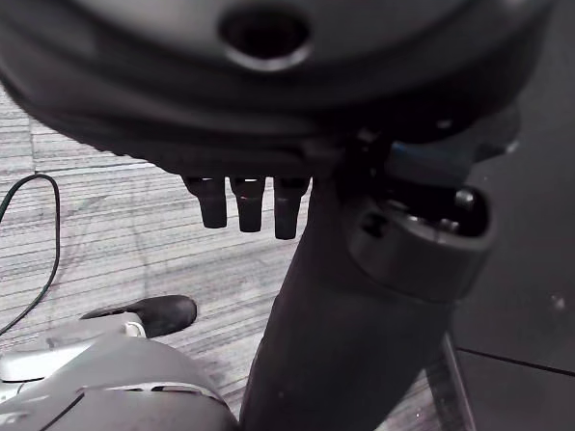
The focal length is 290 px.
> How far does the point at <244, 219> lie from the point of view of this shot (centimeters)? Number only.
16.3
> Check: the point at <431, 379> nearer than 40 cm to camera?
No
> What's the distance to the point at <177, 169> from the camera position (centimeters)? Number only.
6.8
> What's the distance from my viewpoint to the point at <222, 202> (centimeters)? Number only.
13.9
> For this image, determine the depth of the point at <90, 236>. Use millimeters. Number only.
558
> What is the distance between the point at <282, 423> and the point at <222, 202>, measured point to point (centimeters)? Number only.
10.1
